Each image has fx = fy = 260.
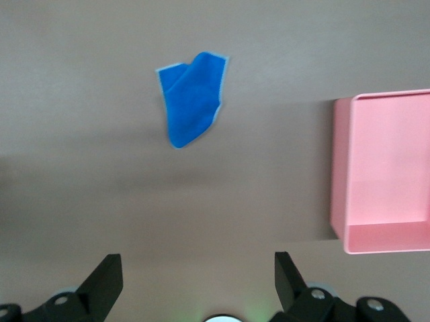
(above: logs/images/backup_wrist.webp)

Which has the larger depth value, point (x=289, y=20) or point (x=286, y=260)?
Point (x=289, y=20)
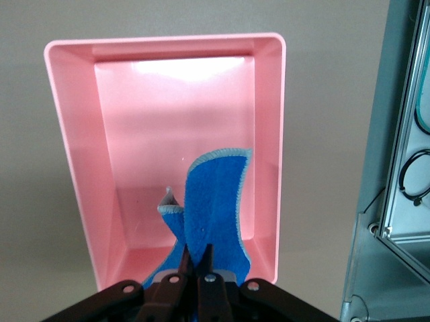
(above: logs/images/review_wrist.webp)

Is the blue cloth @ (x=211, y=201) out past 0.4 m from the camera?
No
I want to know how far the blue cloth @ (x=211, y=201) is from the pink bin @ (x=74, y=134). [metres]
~0.214 m
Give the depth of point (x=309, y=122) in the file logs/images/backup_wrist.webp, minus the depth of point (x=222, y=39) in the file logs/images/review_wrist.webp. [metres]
0.300 m
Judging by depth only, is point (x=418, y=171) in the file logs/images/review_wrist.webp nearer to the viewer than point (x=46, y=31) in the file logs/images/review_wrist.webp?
No
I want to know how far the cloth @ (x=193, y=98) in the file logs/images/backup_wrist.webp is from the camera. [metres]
~0.560 m
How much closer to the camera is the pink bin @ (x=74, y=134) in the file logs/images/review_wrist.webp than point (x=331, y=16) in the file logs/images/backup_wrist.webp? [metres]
0.218 m
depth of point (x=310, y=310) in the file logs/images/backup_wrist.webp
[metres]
~0.094 m
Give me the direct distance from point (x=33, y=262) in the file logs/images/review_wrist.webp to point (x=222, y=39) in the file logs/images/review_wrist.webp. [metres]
~0.467 m
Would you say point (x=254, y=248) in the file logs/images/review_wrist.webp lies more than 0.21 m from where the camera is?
Yes
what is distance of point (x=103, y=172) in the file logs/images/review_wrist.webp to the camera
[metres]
~0.365 m
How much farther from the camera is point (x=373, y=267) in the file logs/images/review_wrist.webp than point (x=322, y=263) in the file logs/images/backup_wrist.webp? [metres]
0.732 m
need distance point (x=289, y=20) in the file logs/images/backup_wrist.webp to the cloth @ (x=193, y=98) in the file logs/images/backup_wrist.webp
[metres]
~0.249 m
